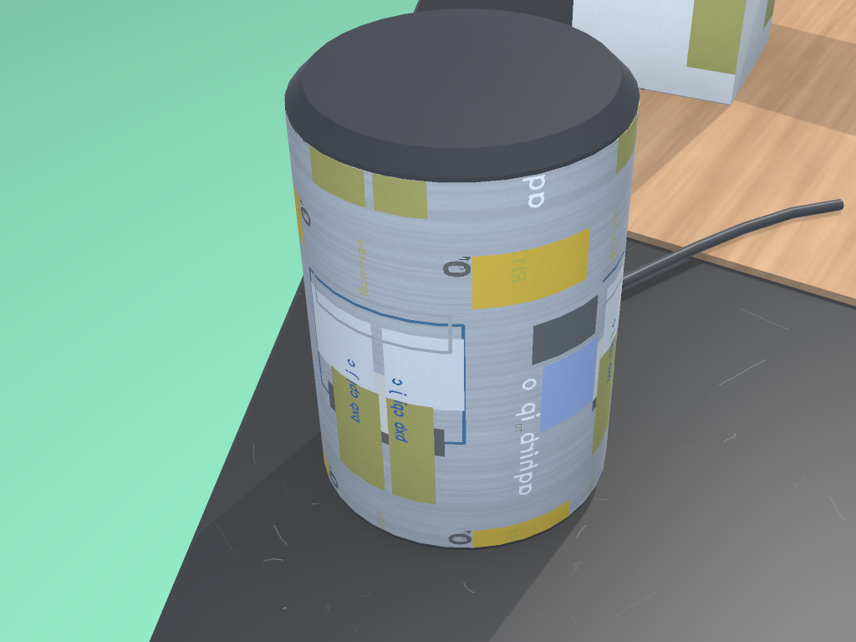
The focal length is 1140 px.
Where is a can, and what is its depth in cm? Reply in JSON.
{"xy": [463, 267], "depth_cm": 22.1}
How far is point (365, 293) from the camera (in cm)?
23.3
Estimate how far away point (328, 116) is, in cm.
22.1
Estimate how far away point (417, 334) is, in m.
0.23
